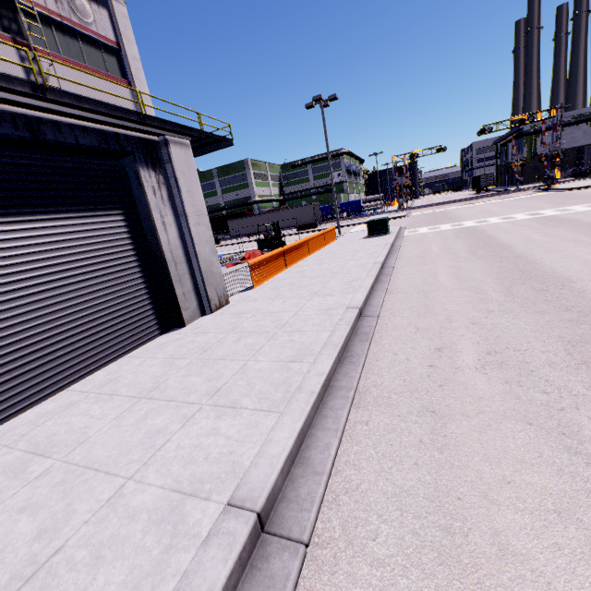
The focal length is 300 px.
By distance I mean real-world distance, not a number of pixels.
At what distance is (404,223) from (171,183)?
24.2m

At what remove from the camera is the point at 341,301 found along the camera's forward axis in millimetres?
7668

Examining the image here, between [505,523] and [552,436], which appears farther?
[552,436]

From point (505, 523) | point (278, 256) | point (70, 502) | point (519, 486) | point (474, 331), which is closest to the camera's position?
point (505, 523)

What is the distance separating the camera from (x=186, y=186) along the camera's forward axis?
8.13 meters

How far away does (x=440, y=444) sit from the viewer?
10.4ft

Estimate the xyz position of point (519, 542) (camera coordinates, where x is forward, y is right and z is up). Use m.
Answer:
(2.20, 1.66, -1.84)

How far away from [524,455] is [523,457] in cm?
4

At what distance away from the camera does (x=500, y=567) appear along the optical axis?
208 centimetres

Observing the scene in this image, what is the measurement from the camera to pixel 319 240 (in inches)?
740

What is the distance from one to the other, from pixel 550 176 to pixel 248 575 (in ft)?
156

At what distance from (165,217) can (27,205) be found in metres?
2.84

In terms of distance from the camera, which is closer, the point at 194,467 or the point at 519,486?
the point at 519,486

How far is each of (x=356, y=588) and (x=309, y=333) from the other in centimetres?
411

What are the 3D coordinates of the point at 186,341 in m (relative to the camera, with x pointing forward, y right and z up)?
(6.91, -2.56, -1.07)

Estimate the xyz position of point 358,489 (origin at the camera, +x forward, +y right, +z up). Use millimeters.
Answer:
(2832, 606, -1863)

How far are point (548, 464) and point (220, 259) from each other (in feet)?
68.7

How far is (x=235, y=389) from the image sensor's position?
176 inches

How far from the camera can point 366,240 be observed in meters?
18.8

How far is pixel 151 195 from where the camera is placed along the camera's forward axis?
7.30 meters

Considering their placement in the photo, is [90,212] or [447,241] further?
[447,241]

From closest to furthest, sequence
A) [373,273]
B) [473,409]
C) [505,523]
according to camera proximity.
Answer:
[505,523]
[473,409]
[373,273]

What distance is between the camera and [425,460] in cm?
301
